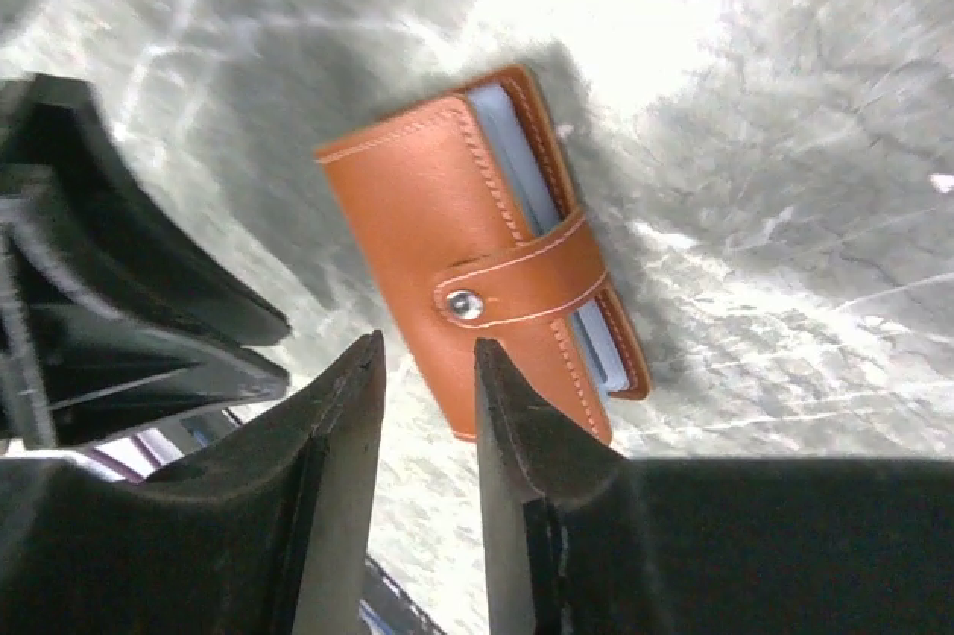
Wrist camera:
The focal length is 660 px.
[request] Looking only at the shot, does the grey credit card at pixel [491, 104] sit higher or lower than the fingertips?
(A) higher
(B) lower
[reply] A
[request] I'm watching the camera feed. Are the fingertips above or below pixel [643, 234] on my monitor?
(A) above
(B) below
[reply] B
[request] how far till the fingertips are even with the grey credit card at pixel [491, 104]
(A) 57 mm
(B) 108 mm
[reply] A
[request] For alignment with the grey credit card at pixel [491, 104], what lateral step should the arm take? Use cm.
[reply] Right: 1.5 cm
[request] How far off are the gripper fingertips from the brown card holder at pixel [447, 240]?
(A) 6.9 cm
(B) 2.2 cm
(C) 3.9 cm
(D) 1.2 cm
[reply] C
